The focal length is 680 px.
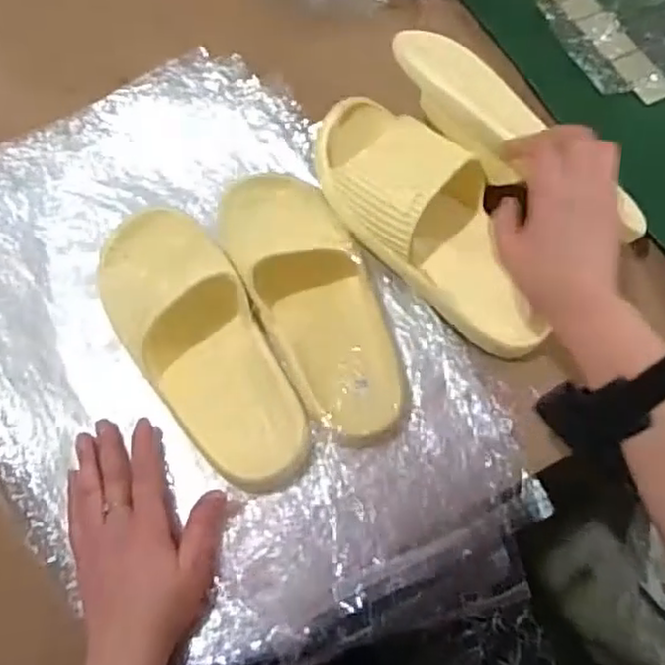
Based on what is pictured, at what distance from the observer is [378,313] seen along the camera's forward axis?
557 millimetres

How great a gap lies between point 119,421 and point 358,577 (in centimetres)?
21.9

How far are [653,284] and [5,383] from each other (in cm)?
56.5

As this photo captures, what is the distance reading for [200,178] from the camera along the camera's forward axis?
0.63 meters

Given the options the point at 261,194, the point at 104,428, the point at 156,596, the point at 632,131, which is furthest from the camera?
the point at 632,131

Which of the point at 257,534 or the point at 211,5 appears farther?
the point at 211,5

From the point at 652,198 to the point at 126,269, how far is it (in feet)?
1.69

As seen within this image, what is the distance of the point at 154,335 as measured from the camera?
1.687 ft

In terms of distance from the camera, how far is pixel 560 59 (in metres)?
0.70

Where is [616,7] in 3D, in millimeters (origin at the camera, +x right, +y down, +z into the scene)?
(303, -348, 731)

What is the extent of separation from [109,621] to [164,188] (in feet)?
1.19

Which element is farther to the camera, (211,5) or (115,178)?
(211,5)

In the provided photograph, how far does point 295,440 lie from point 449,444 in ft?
0.41

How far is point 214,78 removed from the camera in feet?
2.16

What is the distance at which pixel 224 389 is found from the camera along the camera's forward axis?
0.53 meters

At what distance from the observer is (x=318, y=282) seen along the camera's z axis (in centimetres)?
53.9

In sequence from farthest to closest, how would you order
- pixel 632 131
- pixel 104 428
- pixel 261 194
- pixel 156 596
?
1. pixel 632 131
2. pixel 261 194
3. pixel 104 428
4. pixel 156 596

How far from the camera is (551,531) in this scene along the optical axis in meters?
0.74

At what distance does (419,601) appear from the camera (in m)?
0.50

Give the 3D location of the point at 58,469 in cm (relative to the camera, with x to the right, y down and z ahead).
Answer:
(-21.1, 10.6, 52.6)

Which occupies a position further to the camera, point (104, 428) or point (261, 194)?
point (261, 194)

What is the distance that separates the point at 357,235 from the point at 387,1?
32.9cm

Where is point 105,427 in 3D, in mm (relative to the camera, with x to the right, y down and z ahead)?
(-177, 74, 531)
